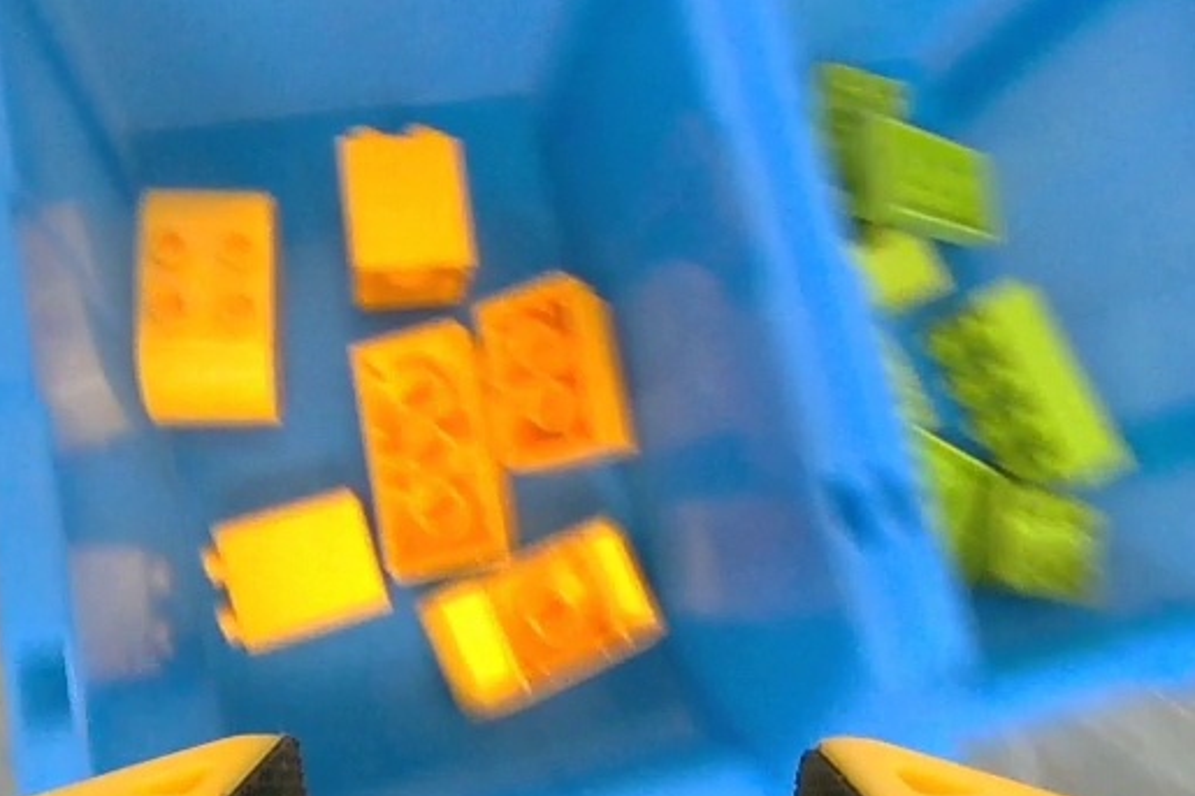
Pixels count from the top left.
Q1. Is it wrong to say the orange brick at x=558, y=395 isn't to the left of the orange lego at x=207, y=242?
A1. No.

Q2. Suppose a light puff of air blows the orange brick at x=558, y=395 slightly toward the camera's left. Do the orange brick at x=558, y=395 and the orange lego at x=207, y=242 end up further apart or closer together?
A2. Closer together.

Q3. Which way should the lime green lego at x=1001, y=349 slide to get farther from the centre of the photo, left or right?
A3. Right.

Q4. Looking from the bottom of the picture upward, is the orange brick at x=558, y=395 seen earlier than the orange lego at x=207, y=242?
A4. Yes.

